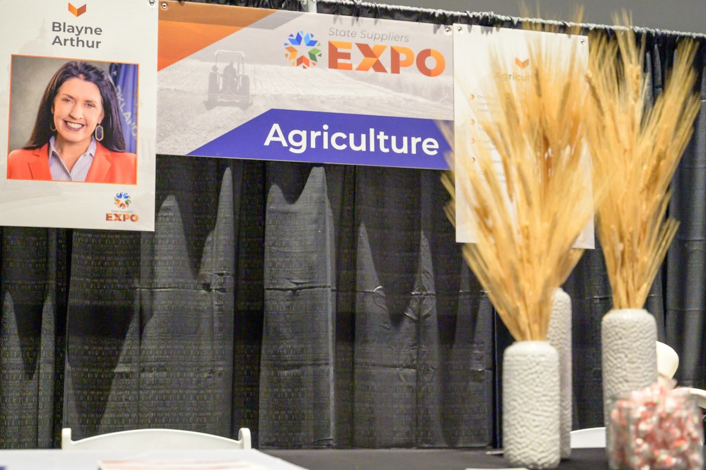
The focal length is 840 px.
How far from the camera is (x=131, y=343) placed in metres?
2.82

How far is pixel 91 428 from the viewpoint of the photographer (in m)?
2.79

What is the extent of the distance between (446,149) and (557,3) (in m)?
0.90

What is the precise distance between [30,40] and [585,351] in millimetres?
2302

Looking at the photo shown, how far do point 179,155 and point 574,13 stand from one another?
1712 millimetres

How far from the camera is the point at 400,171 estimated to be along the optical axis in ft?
10.3

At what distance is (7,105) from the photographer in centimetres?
273

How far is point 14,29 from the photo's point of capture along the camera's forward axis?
275cm

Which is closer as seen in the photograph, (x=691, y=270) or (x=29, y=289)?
(x=29, y=289)

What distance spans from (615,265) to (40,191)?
2.06 metres

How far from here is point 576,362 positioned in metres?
3.24

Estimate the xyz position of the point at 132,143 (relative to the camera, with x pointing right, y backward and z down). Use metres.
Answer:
(-0.75, -2.82, -0.31)

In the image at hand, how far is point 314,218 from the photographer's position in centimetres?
298

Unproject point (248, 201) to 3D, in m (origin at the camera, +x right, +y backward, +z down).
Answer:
(-0.38, -3.02, -0.12)

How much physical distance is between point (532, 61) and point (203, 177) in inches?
75.3

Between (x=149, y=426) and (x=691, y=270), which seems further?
(x=691, y=270)

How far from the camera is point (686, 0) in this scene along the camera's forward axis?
3576 mm

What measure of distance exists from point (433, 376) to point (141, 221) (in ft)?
3.89

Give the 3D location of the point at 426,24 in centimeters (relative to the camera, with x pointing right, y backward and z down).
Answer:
(27, -308, -78)

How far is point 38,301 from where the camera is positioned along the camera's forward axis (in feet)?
9.18

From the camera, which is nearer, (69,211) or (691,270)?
(69,211)
